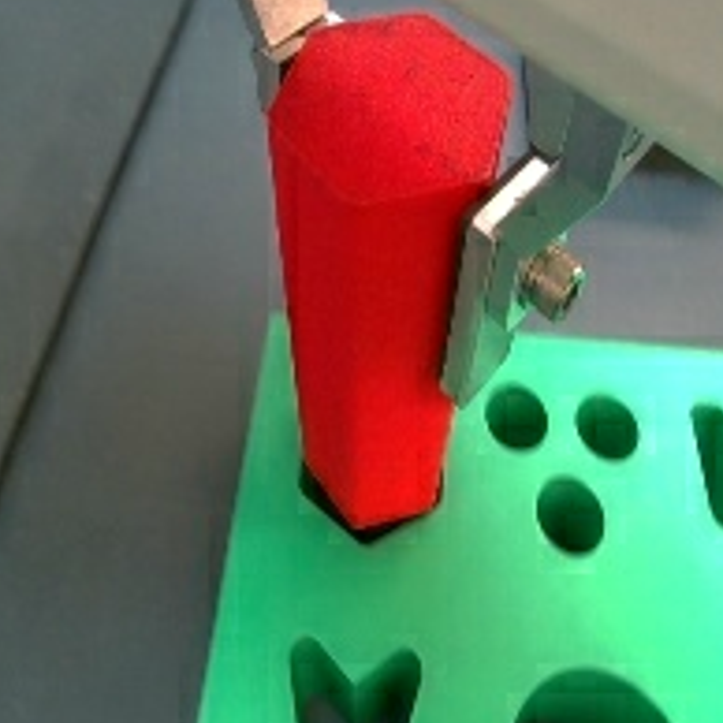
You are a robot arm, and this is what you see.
Okay, the spot at pixel (579, 490) versus the spot at pixel (165, 57): which one's closer to the camera? spot at pixel (579, 490)
Determine whether the spot at pixel (27, 296) or the spot at pixel (695, 445) is closer to the camera. spot at pixel (695, 445)
The spot at pixel (579, 490) and the spot at pixel (695, 445): distance? Use centimetres. Just the number. 4.3
How distant is the spot at pixel (214, 713) from the spot at pixel (255, 109)? Use centimetres. Just the number. 29.0
